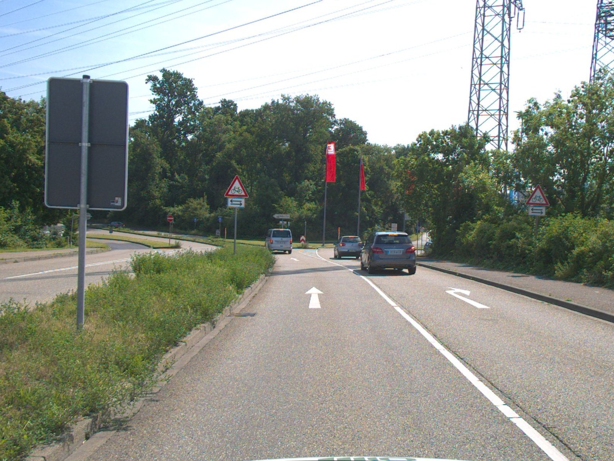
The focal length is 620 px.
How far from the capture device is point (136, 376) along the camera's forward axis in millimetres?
6304

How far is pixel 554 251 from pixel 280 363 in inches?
615

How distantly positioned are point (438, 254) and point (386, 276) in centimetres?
1610

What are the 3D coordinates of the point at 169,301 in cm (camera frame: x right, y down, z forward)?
(-221, 109, 1008)

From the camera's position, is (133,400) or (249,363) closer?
(133,400)

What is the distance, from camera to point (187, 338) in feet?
24.6

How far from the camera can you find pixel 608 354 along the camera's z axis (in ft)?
28.5

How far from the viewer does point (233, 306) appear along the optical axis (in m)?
11.7

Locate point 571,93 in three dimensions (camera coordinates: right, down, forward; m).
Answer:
(12.64, -6.24, 29.08)

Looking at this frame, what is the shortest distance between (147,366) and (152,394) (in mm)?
1254

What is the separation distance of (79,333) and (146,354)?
1.06 metres

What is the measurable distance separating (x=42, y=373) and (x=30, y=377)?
4.5 inches

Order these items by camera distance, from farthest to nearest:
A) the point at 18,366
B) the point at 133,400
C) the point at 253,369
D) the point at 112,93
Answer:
the point at 253,369 > the point at 112,93 > the point at 133,400 > the point at 18,366

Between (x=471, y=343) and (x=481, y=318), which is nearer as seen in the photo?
(x=471, y=343)

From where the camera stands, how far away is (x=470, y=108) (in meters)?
44.5

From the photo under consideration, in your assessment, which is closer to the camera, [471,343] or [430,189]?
[471,343]

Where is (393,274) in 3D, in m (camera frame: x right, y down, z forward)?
(3.54, 1.71, 25.05)

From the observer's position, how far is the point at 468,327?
1051 cm

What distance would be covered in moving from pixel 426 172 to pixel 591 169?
1312 centimetres

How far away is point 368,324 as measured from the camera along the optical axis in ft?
36.4

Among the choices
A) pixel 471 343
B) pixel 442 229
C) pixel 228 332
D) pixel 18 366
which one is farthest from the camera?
pixel 442 229

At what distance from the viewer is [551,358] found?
7864 mm

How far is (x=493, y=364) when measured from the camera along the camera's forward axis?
7.52 meters
